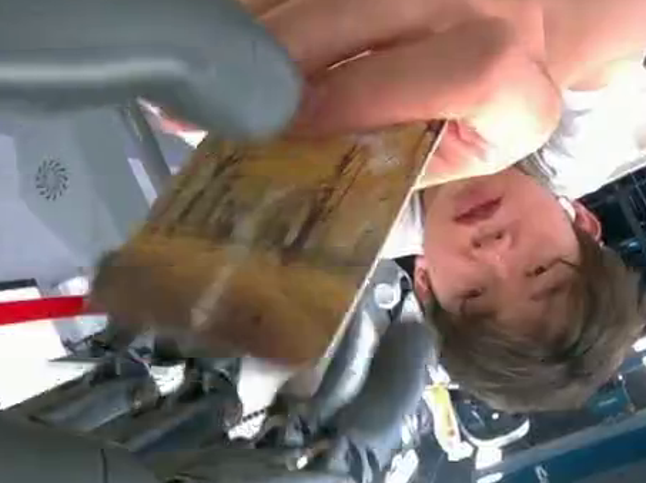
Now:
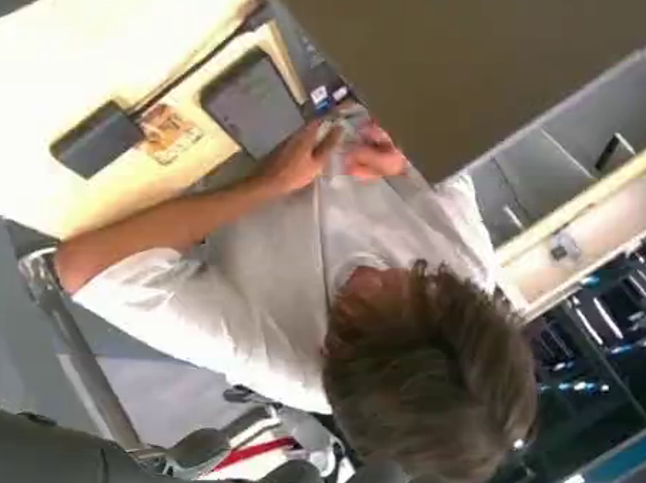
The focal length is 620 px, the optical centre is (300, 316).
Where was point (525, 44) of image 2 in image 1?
out of view
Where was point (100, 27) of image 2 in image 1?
out of view
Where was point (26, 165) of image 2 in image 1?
out of view
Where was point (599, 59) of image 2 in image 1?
out of view
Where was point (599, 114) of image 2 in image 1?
out of view
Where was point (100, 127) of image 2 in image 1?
out of view
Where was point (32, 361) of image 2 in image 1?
[102, 164]
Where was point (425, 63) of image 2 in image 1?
out of view
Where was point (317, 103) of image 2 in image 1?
out of view
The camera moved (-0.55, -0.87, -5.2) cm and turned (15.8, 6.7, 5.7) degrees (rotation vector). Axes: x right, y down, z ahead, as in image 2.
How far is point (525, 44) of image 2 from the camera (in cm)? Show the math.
Same point in image 1: out of view, so can't triangulate
Estimated depth ≈ 33.5 cm
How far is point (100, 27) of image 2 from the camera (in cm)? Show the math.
Same point in image 1: out of view, so can't triangulate
Estimated depth ≈ 43.6 cm
